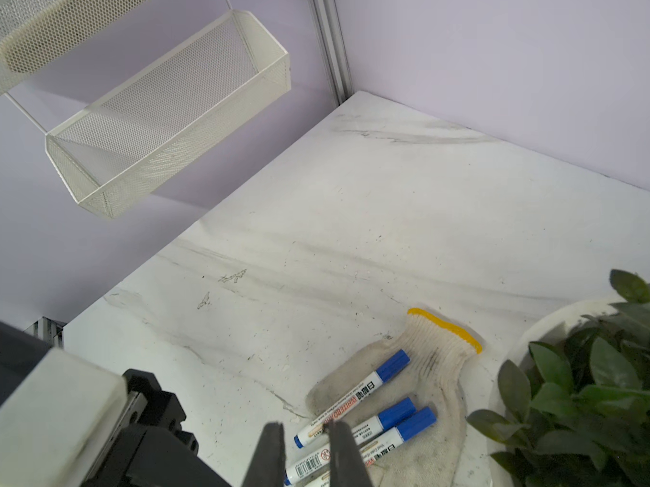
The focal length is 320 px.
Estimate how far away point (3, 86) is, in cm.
32.8
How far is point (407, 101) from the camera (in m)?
0.567
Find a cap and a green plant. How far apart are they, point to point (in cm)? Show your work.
Cap: at (396, 363), depth ≈ 31.9 cm
Green plant: at (632, 429), depth ≈ 11.8 cm
Offset in the image plane ≈ 4.9 cm
Depth offset = 31.9 - 11.8 = 20.1 cm
Straight-line distance = √(offset in the image plane² + depth offset²) = √(4.9² + 20.1²) = 20.7 cm
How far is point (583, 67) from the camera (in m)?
0.326
